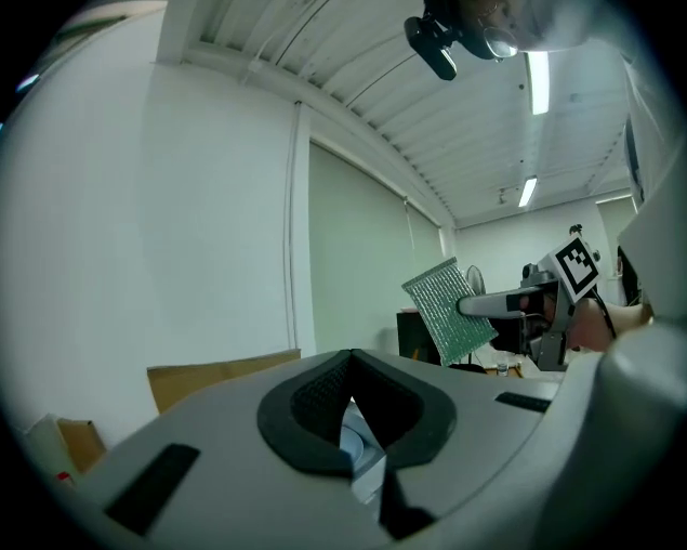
pixel <330, 125> vs the scrubber located at <449, 311>, which is further away
pixel <330, 125>

pixel <354, 204> vs pixel <430, 247>, which is further away
pixel <430, 247>

pixel <327, 270> vs pixel <422, 199>, which is further away
pixel <422, 199>

How far from the camera would you say pixel <496, 259> is?
2.88 m

camera to pixel <439, 214> distance pls
3.01 m

